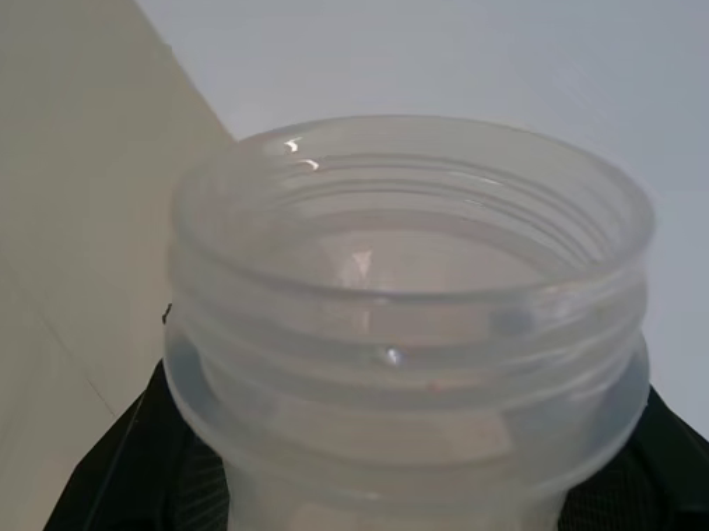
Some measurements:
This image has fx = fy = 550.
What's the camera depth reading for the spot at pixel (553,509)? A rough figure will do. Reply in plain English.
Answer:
Roughly 7 centimetres.
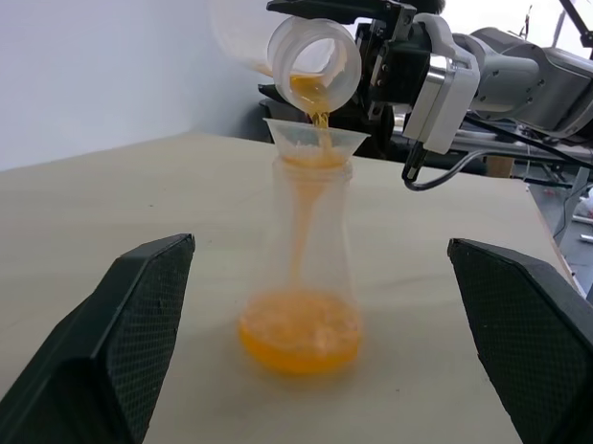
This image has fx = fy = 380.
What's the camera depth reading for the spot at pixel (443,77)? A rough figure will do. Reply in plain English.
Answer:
Roughly 22 centimetres.
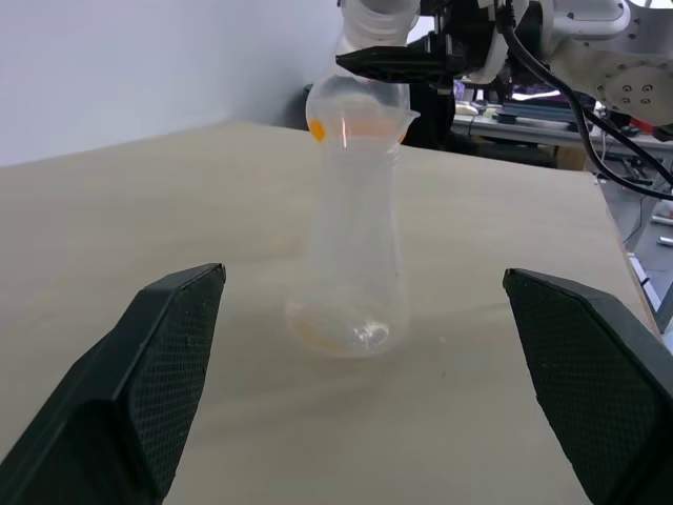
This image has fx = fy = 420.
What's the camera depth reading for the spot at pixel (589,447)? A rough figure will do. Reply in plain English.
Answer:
Roughly 7 centimetres.
